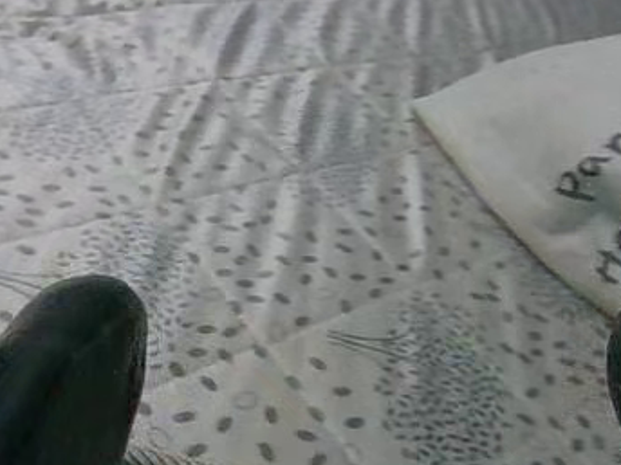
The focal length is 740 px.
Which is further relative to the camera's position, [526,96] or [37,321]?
[526,96]

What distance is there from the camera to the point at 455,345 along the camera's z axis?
0.370m

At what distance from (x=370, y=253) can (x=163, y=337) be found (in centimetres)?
13.1

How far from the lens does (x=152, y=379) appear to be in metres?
0.311

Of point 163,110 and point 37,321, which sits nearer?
point 37,321

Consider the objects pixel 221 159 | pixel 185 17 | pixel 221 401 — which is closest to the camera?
pixel 221 401

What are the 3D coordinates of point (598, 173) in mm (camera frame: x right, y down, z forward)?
(156, -32, 393)

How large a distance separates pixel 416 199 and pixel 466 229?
3.7 cm

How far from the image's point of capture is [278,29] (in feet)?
1.874

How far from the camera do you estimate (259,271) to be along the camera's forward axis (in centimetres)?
37.3

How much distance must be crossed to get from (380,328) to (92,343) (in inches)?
11.49

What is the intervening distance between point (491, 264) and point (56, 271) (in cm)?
23.9

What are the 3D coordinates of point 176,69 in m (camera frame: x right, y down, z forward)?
(-0.087, -0.107, 0.493)

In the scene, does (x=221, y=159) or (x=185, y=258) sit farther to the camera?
(x=221, y=159)

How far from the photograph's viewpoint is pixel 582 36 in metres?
0.747

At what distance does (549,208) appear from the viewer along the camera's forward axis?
16.61 inches

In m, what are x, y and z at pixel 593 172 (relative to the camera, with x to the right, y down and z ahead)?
(0.154, -0.033, 0.396)

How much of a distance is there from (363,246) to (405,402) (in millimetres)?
104

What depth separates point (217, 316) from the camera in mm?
345

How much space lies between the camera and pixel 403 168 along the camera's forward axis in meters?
0.476

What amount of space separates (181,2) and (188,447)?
0.377 metres

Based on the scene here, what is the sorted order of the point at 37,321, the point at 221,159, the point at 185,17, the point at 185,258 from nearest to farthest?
the point at 37,321 → the point at 185,258 → the point at 221,159 → the point at 185,17

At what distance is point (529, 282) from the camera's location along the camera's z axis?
42.3 cm
